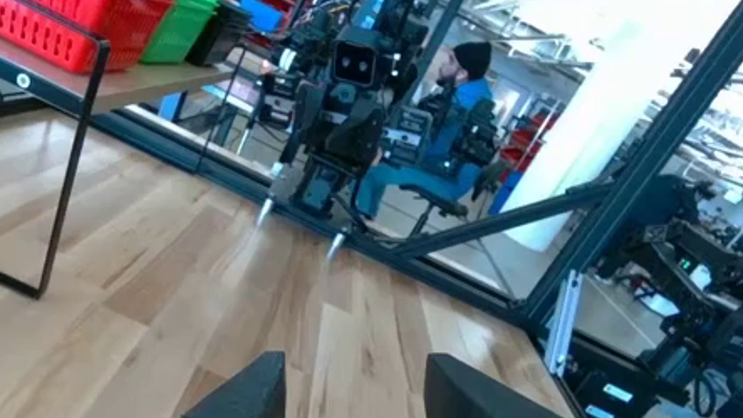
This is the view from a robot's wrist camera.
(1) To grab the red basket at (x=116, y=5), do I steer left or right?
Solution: left
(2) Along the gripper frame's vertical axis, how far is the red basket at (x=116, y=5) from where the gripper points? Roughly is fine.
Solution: up by 0.10 m
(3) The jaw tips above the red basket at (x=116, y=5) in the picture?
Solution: no
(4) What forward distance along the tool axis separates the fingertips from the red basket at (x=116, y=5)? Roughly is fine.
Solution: approx. 0.26 m
